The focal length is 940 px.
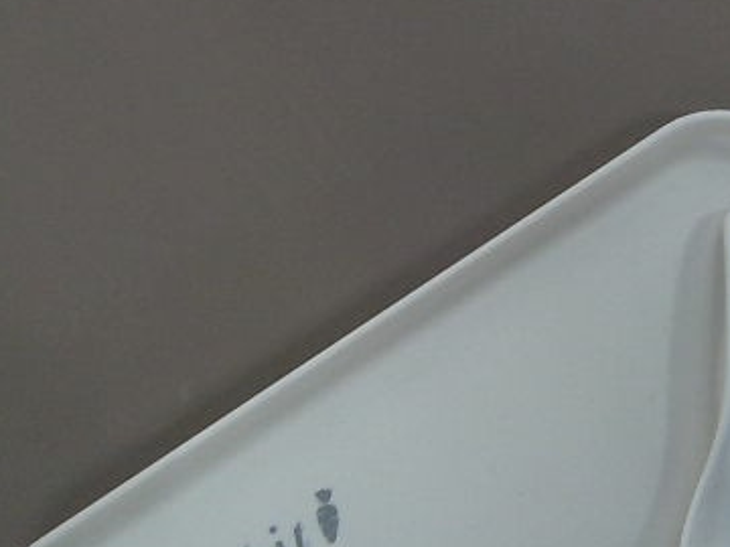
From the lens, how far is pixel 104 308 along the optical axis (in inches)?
12.54

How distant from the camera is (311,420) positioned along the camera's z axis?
311 mm

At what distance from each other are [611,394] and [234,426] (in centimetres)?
12.3

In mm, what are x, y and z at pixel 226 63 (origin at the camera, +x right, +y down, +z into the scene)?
(-47, -71, 319)

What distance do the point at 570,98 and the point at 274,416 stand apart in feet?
0.472

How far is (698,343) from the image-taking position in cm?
30.2

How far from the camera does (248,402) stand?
31.1 cm

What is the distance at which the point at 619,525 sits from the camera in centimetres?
30.2

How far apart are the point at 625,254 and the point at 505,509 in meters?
0.092

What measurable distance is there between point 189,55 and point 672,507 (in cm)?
21.8

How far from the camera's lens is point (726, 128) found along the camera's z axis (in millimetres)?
301

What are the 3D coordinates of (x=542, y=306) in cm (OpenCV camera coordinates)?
(5.8, 1.1, 30.7)

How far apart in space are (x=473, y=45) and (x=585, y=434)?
5.29 inches

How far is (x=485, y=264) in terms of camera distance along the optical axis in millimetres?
308

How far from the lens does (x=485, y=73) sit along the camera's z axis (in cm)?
31.3

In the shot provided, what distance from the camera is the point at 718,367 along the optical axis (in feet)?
0.988

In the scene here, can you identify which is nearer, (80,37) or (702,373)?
(702,373)

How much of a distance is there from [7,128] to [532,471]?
20.8 centimetres

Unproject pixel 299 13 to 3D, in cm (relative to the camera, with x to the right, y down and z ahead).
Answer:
(-2.2, -8.8, 31.8)
